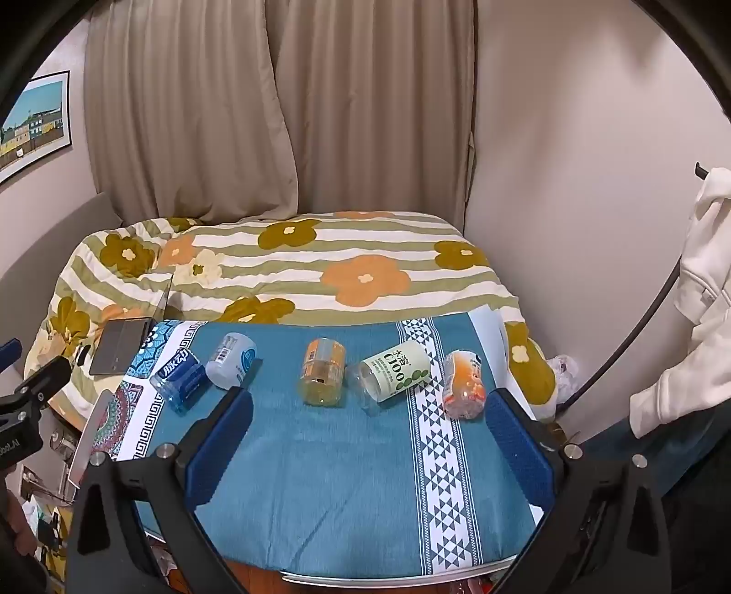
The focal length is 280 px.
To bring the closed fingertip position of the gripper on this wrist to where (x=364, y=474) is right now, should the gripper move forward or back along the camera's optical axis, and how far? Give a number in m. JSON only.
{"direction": "forward", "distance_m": 0.175}

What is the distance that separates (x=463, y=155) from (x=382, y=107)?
0.479 metres

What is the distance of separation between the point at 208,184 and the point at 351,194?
2.619ft

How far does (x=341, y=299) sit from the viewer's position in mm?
855

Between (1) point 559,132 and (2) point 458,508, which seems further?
(1) point 559,132

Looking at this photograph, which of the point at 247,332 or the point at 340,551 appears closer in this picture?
the point at 340,551

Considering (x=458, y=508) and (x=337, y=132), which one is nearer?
(x=458, y=508)

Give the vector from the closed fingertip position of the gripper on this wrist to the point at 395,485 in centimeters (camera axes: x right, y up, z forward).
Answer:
(3.4, -17.4, 16.2)

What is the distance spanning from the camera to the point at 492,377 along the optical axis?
40.8 centimetres

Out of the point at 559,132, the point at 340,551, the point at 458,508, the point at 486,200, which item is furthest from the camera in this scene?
the point at 486,200

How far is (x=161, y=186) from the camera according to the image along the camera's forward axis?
3.787 feet

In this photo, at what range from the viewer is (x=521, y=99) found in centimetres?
72.8

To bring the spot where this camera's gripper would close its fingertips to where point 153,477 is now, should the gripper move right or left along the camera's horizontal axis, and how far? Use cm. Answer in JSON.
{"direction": "left", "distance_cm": 6.0}

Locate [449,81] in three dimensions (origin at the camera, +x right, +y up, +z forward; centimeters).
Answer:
(41.6, 115.1, 100.5)

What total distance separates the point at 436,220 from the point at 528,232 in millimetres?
529

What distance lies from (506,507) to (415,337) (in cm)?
31.4

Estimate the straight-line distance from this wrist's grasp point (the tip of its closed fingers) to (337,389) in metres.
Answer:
0.239

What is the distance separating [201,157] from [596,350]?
186.0 cm

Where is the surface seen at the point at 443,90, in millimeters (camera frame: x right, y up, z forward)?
(388, 1111, 1047)

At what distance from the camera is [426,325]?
52.2 centimetres

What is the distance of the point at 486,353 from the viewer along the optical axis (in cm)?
44.2

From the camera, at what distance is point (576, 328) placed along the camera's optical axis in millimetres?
688

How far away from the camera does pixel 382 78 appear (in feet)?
3.295

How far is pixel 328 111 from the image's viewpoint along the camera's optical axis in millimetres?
1092

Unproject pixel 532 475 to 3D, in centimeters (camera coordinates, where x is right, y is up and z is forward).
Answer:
(5.2, -5.1, 6.5)

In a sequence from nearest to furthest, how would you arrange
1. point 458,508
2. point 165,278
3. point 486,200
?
point 458,508 < point 165,278 < point 486,200

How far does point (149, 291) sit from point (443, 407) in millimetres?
1121
